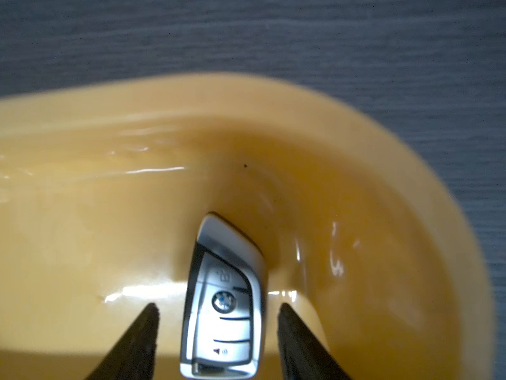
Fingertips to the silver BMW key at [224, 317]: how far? Distance is 0.4 cm.
